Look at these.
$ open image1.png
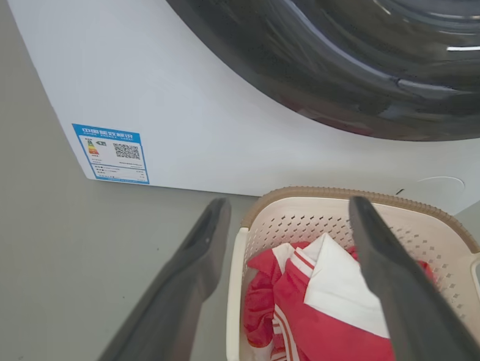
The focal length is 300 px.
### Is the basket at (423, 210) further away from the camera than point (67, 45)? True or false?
True

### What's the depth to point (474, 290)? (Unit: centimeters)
Approx. 31.8 cm

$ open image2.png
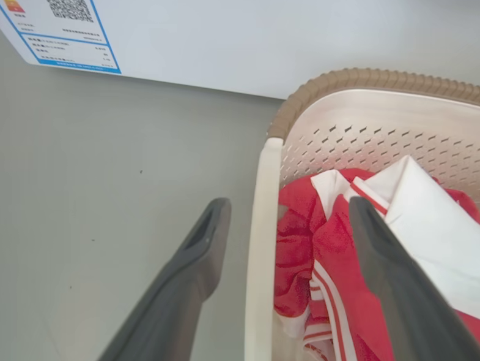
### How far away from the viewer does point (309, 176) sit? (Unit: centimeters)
Approx. 25.9 cm

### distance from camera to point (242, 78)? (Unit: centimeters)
Approx. 28.8 cm

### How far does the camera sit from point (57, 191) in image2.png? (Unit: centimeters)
Approx. 29.7 cm

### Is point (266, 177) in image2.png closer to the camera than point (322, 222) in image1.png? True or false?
True

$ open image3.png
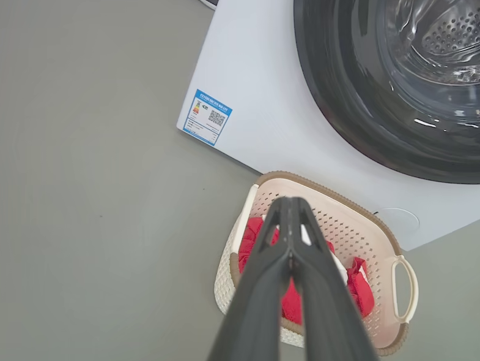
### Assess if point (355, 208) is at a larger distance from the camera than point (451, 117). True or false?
True

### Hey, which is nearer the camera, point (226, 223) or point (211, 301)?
Point (211, 301)

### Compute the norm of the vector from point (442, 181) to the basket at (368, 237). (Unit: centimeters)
Approx. 17.2 cm

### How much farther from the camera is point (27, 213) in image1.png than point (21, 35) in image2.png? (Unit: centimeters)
16.4 cm

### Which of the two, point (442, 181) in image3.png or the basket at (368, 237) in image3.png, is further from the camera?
The basket at (368, 237) in image3.png

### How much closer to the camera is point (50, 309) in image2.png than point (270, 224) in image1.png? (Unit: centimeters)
9.5 cm

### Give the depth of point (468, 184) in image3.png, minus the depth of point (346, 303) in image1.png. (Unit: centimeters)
16.3 cm

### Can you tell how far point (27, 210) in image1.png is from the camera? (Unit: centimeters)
Approx. 43.3 cm

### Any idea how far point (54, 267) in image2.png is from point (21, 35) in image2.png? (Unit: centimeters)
Approx. 19.1 cm

